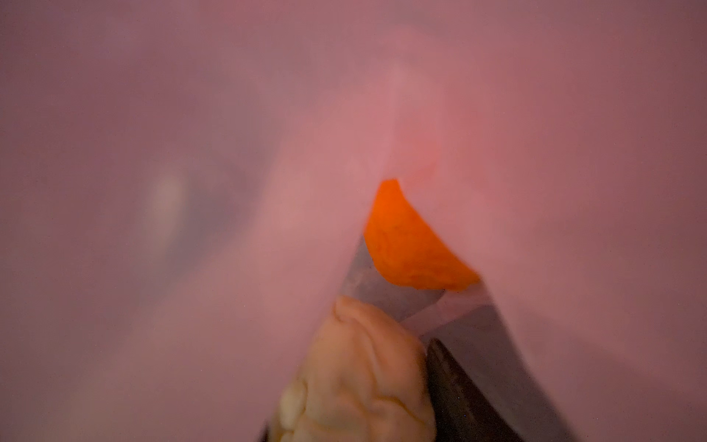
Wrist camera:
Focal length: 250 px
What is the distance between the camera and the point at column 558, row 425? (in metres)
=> 0.086 meters.
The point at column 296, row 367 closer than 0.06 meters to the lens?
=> No.
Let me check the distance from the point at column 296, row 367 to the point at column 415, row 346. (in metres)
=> 0.058 meters.
